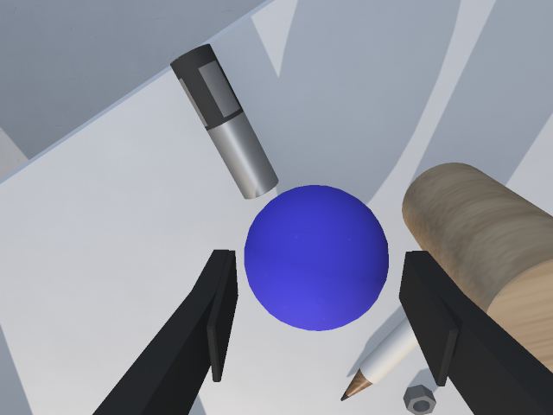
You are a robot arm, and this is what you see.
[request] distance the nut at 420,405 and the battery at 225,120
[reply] 8.4in
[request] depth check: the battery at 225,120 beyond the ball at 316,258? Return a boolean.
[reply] True
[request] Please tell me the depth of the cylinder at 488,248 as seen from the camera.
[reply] 4.3in
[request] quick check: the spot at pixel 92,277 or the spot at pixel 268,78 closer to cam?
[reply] The spot at pixel 268,78
